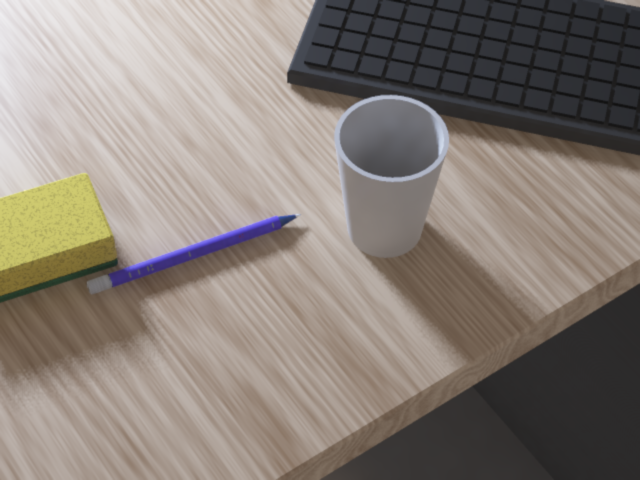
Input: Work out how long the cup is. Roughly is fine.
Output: 4 inches or so.
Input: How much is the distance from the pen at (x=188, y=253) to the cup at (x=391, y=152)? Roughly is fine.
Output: approx 6 inches
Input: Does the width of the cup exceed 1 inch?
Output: yes
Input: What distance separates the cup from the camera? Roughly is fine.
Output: I'd estimate 35 inches.
